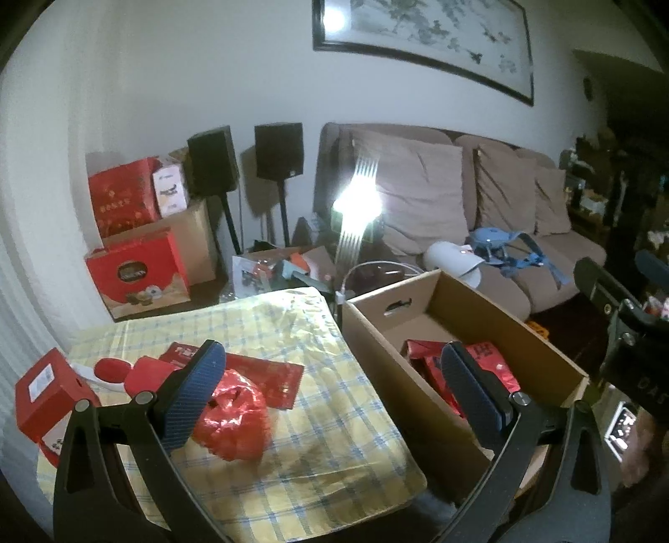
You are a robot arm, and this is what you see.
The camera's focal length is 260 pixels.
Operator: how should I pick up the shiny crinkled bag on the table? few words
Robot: Pinch gently, don't squash it.
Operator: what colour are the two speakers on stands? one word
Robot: Black
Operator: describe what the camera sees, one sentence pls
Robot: A living room with a sofa, speakers, a lit lamp, a small table with several items on it and an open box, with two dark grippers in the foreground.
Operator: What's the depth to pixel x=520, y=408? Tell me briefly.
Robot: I'd say 2.1 inches.
Operator: Can you tell how far the checked cloth at x=317, y=425 is from the camera? Tell me briefly.
Robot: About 10.5 inches from the camera.
Operator: I need to know which of pixel x=449, y=101 and pixel x=282, y=267 is farther from the camera. Tell me briefly.
Robot: Pixel x=449, y=101 is further.
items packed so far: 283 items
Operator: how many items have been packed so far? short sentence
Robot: 283 items have been packed so far.
